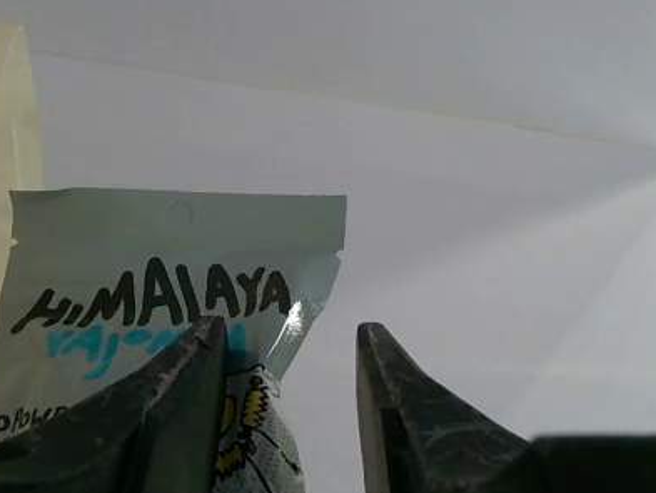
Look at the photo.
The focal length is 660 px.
[request] Is the distance from the camera to the surface at (179, 376) smaller than the distance from the camera to the surface at (496, 131)?
[reply] yes
[request] Guess how far the silver-blue Himalaya packet near (167, 276) is from the lens. Report lengths in centimetres.
[reply] ~15.9 cm
[request] Which one is farther, camera-wise: the surface at (488, 448) or the surface at (316, 112)?
[reply] the surface at (316, 112)
[request] Judging from the image, how far is the silver-blue Himalaya packet near (167, 276) from the surface at (179, 376)? Report lengths in centimetres.
[reply] ~5.8 cm
